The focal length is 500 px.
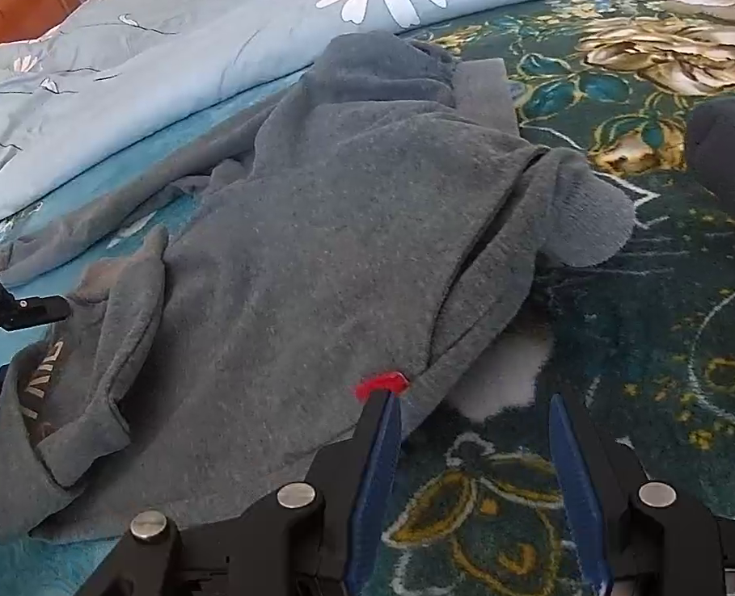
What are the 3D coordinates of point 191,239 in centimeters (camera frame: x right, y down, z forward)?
(-12.4, -3.9, 32.9)

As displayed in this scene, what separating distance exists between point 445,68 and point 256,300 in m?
0.215

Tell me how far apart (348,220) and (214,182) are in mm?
192

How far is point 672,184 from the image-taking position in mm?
226

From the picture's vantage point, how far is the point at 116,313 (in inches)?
10.99

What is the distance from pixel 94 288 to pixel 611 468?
1.232 ft

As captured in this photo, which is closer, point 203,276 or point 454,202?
point 454,202

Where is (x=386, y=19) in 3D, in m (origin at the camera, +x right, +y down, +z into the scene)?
(0.010, -0.322, 0.514)

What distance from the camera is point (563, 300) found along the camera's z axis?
20.7cm

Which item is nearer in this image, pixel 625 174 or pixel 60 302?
pixel 625 174

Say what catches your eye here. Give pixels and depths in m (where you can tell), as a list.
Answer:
- grey sweatshirt (328,237): 0.247 m
- red tag (382,384)

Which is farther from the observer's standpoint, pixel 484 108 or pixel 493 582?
pixel 484 108

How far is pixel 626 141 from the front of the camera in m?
0.262

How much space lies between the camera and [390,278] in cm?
19.7

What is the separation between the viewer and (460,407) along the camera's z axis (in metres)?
0.192

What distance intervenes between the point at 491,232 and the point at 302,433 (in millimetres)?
111

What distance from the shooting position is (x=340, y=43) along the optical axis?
36.3cm

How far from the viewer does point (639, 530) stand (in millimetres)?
66
